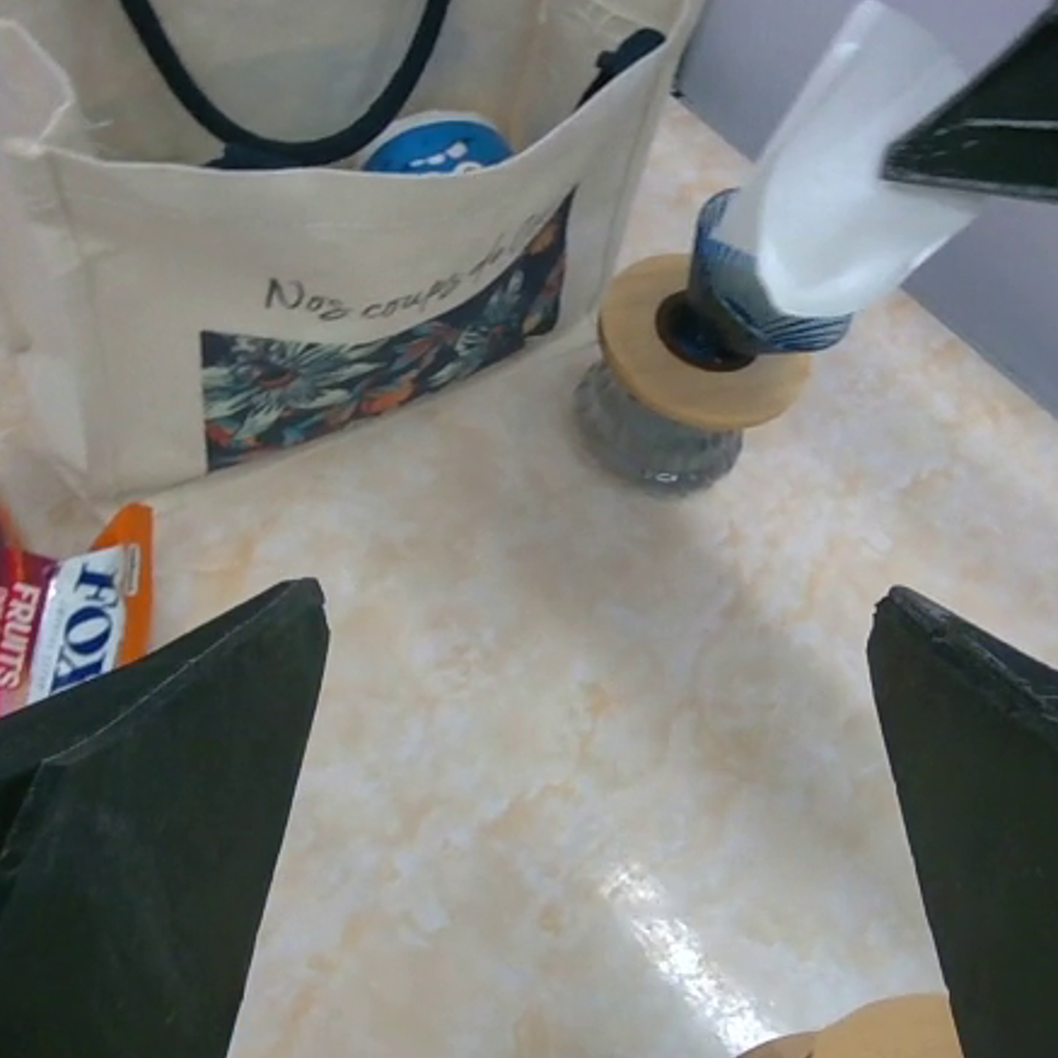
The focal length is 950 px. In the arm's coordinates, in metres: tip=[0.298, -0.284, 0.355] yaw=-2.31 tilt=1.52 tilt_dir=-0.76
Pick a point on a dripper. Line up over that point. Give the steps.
Dripper: pixel (682, 368)
Where the gripper would land: (441, 982)
Offset right in the image: about 0.093 m
Offset up in the image: about 0.277 m
Image right, in the arm's axes = (cos(yaw), sin(yaw)) = (cos(-2.31), sin(-2.31)) = (-0.674, -0.739)
Image up, in the arm's axes = (-sin(yaw), cos(yaw)) = (0.739, -0.674)
Move = offset right * image right + offset up * image up = 0.093 * (-0.674, -0.739) + 0.277 * (0.739, -0.674) = (0.142, -0.255) m
Goal = tip + move = (0.298, -0.284) + (0.142, -0.255) = (0.440, -0.539) m
Distance to move = sqrt(0.142^2 + (-0.255)^2) = 0.292 m
Lined up before moving (within 0.02 m)? 0.292 >= 0.02, so no
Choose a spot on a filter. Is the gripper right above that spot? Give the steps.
Filter: pixel (851, 163)
Where the gripper would land: (441, 982)
Offset right in the image: about 0.115 m
Offset up in the image: about 0.245 m
Image right, in the arm's axes = (cos(yaw), sin(yaw)) = (cos(-2.31), sin(-2.31)) = (-0.674, -0.739)
Image up, in the arm's axes = (-sin(yaw), cos(yaw)) = (0.739, -0.674)
Move = offset right * image right + offset up * image up = 0.115 * (-0.674, -0.739) + 0.245 * (0.739, -0.674) = (0.104, -0.250) m
Goal = tip + move = (0.298, -0.284) + (0.104, -0.250) = (0.402, -0.534) m
Distance to move = sqrt(0.104^2 + (-0.250)^2) = 0.271 m
Lined up (within 0.02 m)? 0.271 >= 0.02, so no
